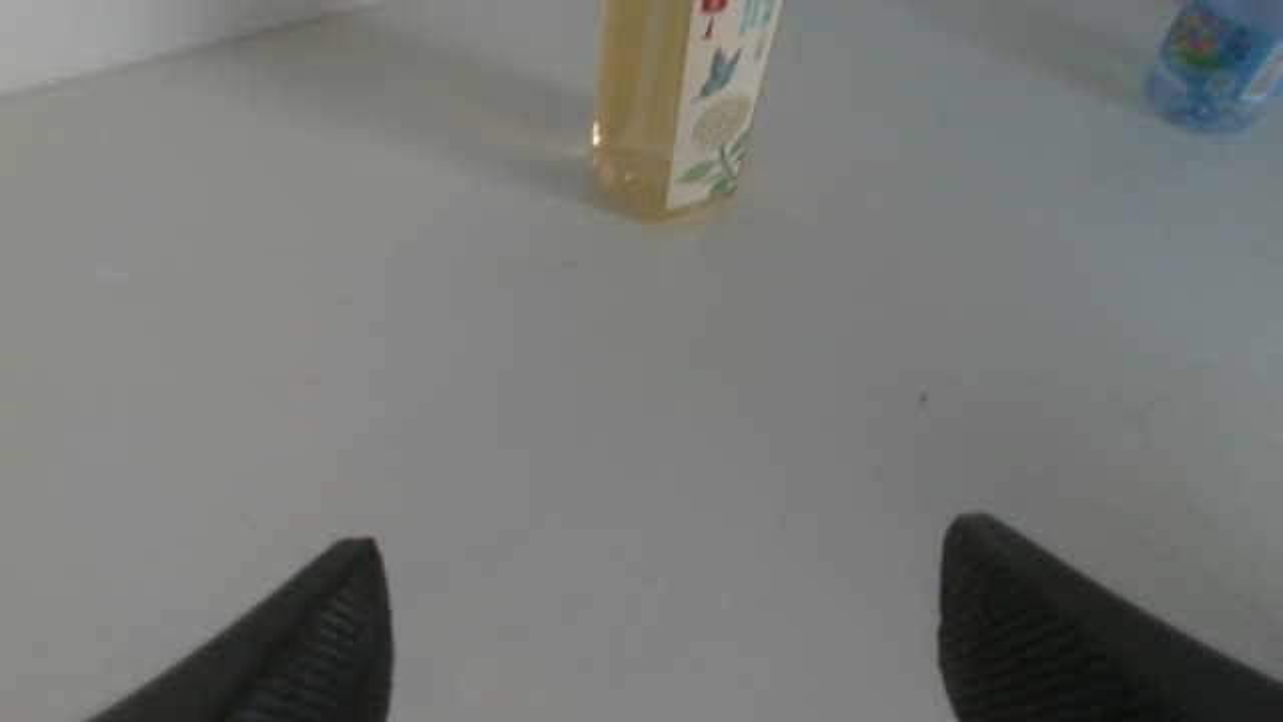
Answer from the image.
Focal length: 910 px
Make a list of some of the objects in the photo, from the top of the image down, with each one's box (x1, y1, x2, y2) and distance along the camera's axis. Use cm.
blue plastic bottle: [1147, 0, 1283, 134], 47.5 cm
yellow liquid bottle: [593, 0, 782, 221], 36.2 cm

